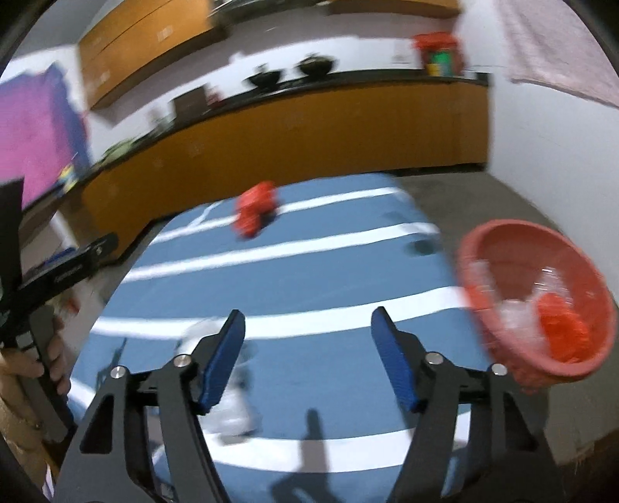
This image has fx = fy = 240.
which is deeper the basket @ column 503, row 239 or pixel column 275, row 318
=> basket @ column 503, row 239
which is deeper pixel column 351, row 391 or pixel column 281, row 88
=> pixel column 281, row 88
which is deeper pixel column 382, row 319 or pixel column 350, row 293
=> pixel column 350, row 293
